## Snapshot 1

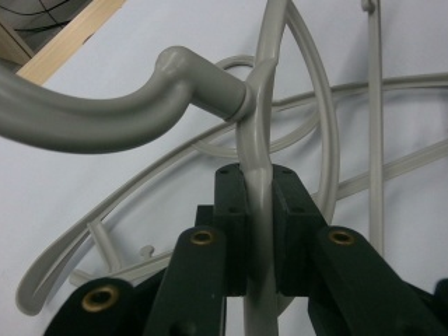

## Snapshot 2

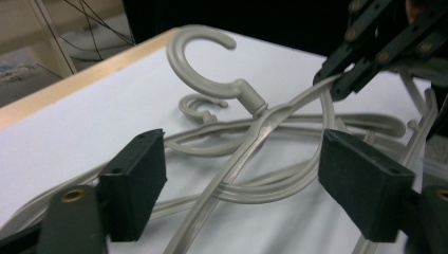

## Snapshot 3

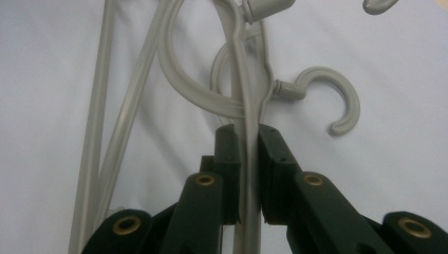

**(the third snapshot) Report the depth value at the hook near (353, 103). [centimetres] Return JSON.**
{"value_cm": 20.4}

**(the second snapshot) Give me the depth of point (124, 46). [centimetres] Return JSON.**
{"value_cm": 189.5}

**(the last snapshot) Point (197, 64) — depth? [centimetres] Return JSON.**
{"value_cm": 20.8}

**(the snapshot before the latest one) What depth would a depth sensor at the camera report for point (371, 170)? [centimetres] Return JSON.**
{"value_cm": 7.1}

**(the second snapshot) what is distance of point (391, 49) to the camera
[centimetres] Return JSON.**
{"value_cm": 15.6}

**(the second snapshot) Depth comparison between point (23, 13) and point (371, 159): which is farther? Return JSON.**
{"value": "point (23, 13)"}

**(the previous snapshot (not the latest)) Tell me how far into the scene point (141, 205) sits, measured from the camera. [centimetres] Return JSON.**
{"value_cm": 7.4}

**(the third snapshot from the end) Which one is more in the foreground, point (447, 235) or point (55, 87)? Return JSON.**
{"value": "point (447, 235)"}

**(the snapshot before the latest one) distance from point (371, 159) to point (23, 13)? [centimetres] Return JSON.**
{"value_cm": 168.1}

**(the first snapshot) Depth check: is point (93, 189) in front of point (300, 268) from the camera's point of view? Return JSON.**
{"value": false}

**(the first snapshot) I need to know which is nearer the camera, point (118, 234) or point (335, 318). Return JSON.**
{"value": "point (335, 318)"}

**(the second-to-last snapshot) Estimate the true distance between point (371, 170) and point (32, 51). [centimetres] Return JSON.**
{"value_cm": 215.9}

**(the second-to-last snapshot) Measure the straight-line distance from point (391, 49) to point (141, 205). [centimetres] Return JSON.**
{"value_cm": 18.2}

